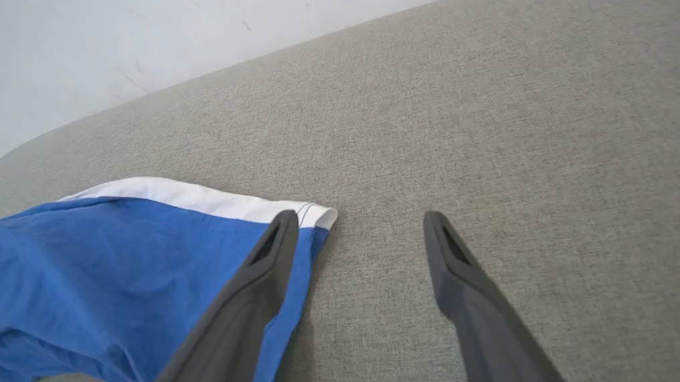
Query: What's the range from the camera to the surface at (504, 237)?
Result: 17.1 centimetres
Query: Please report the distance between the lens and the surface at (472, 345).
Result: 7.2 centimetres
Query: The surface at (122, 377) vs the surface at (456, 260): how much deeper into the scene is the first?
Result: 9.4 centimetres
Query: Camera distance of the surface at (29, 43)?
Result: 56.9 centimetres
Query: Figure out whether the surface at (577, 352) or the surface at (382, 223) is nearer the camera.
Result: the surface at (577, 352)
